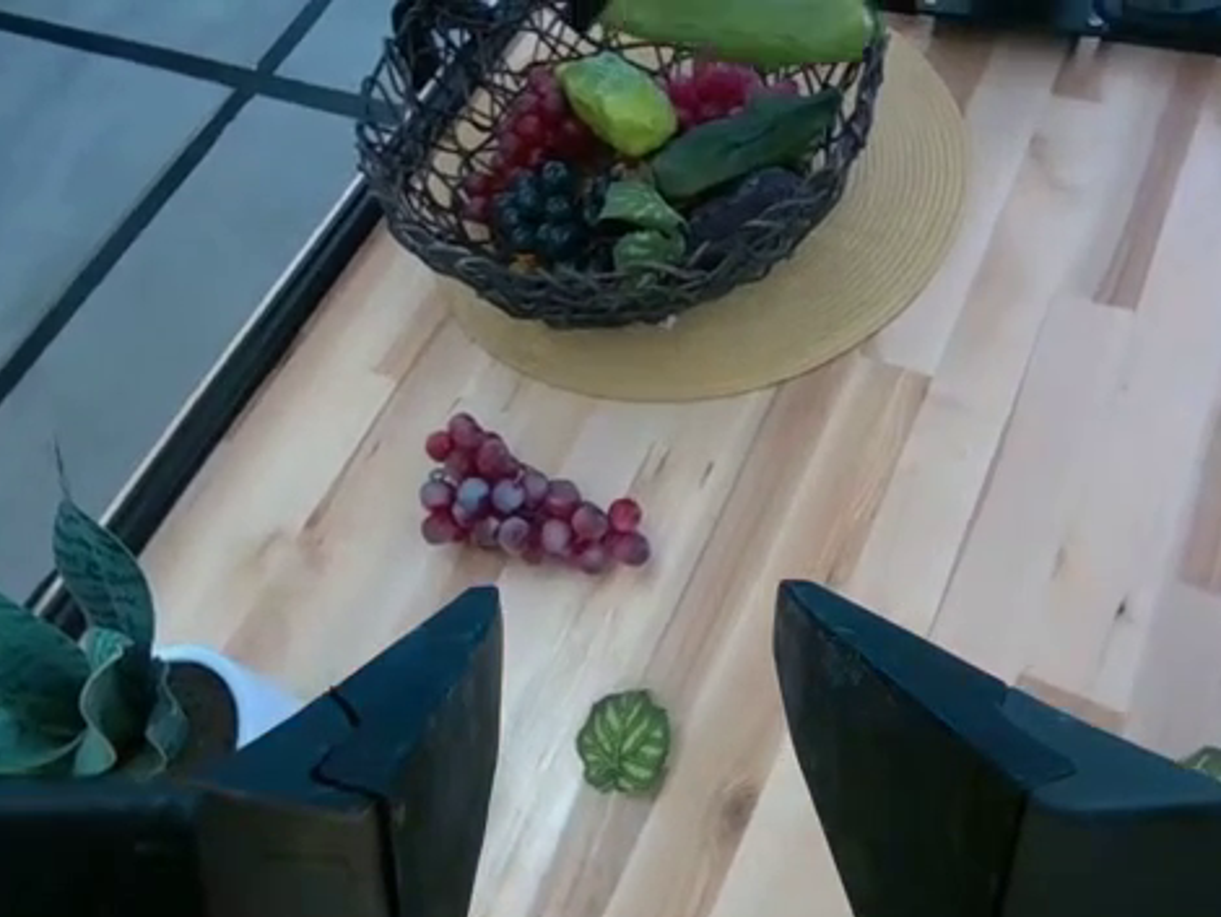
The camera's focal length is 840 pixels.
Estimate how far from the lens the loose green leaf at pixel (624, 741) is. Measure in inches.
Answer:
Approximately 16.3 inches.
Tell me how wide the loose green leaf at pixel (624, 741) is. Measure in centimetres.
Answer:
Somewhere near 5.0 centimetres.
